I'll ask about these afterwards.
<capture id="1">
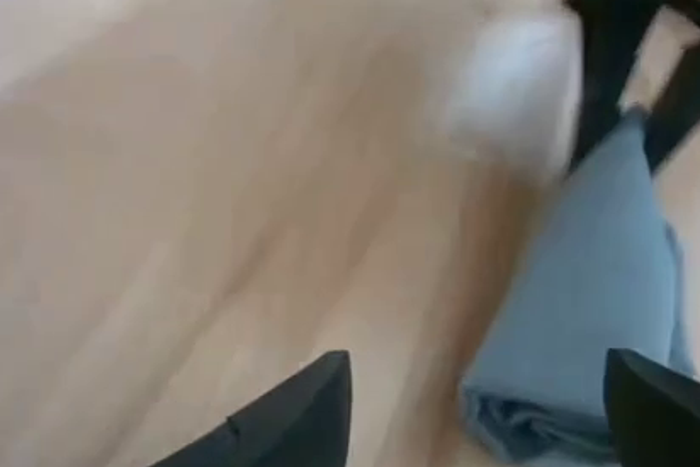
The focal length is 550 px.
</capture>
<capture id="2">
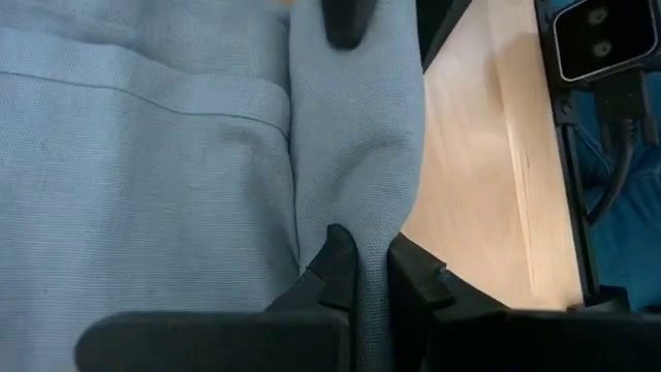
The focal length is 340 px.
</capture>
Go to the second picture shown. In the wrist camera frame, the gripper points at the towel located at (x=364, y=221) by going up.
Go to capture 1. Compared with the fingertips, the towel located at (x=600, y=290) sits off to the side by 4.2 cm right.
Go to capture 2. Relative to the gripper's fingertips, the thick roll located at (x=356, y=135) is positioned 0.3 cm left, 3.5 cm up and 0.8 cm forward.
